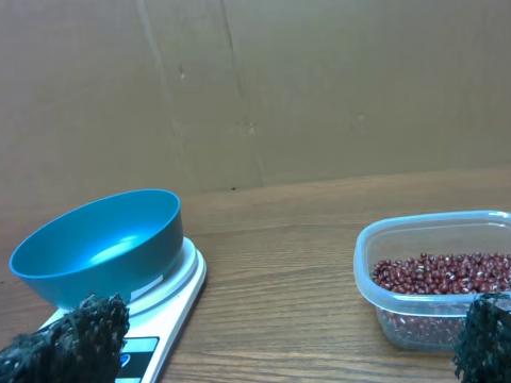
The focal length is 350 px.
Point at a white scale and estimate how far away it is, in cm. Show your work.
Position in the image: (163, 301)
Edge pixels: (131, 300), (181, 325)
Span in pixels = √((181 − 131)² + (325 − 300)²) = 56 px
True span ≈ 5.7 cm
Distance = focal length × true span ÷ span in pixels = 350 × 5.7 ÷ 56 = 35.6 cm
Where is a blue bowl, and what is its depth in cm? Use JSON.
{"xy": [134, 223], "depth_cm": 44.1}
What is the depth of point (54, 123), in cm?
65.6
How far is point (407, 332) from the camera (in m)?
0.269
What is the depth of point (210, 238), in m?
0.512
